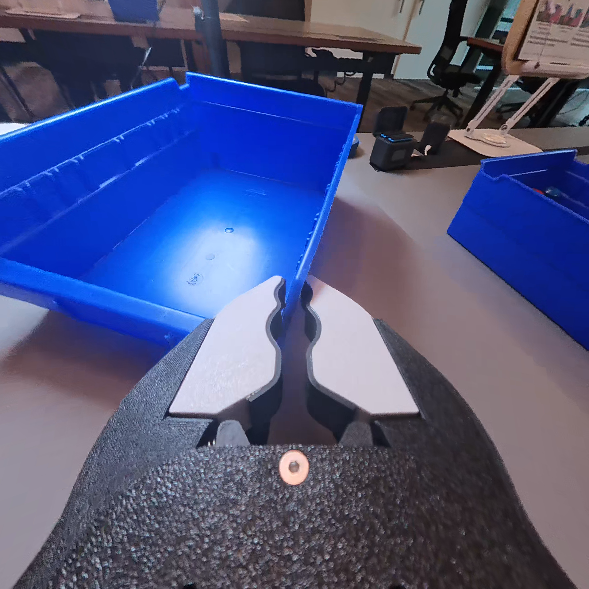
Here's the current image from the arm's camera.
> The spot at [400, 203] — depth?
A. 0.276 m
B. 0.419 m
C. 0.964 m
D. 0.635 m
B
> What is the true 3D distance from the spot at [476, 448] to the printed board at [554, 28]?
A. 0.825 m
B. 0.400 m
A
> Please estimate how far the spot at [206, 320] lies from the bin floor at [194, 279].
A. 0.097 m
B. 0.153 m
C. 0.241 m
B
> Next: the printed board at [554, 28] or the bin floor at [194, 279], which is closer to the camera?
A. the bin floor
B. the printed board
A
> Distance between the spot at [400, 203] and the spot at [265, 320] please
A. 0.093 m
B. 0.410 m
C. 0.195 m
B
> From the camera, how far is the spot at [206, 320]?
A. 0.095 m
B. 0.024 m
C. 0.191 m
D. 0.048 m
A
